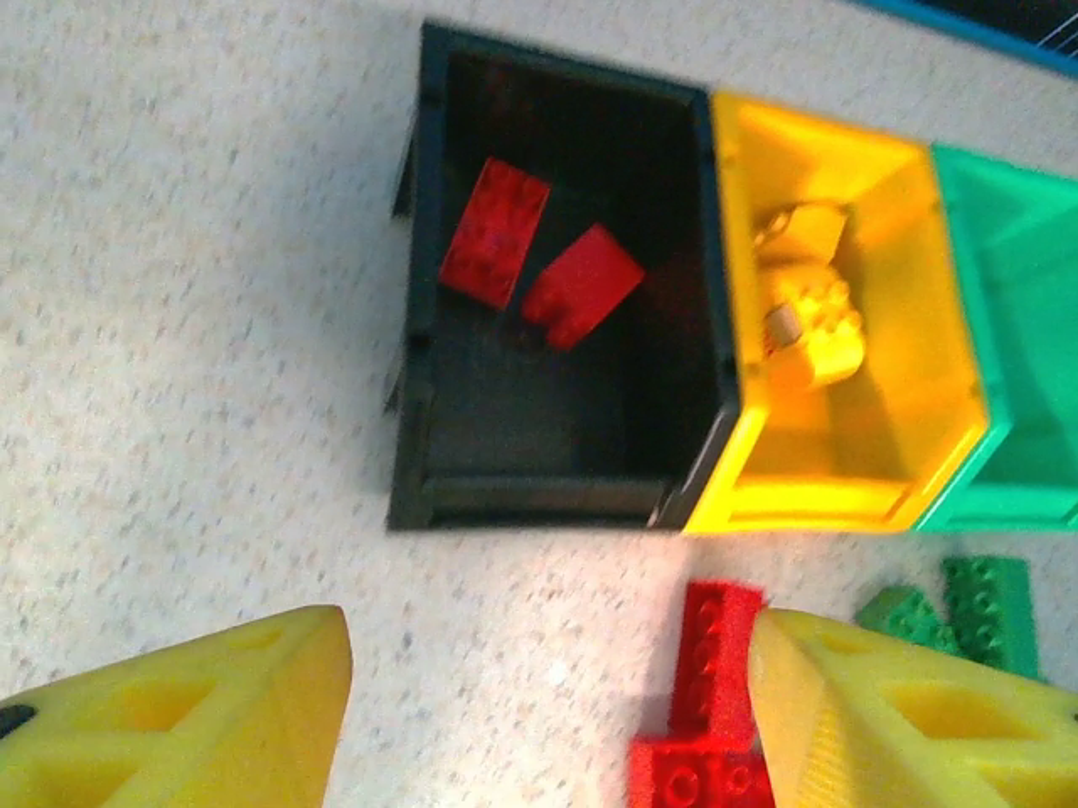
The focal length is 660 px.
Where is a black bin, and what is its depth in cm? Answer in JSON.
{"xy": [608, 430], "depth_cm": 30.1}
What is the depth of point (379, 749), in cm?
24.2
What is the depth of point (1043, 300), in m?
0.362
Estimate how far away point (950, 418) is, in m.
0.282
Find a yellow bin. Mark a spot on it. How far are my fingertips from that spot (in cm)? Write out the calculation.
Where the fingertips would meet: pixel (547, 643), depth ≈ 9.3 cm
Yellow bin: pixel (854, 453), depth ≈ 32.8 cm
Forward = object depth − fingertip depth = 32.8 − 9.3 = 23.5 cm
Right of the fingertips ≈ 15.8 cm
Down from the fingertips ≈ -0.9 cm
Straight-line distance = √(forward² + right² + down²) = √(23.5² + 15.8² + (-0.9)²) = 28.3 cm
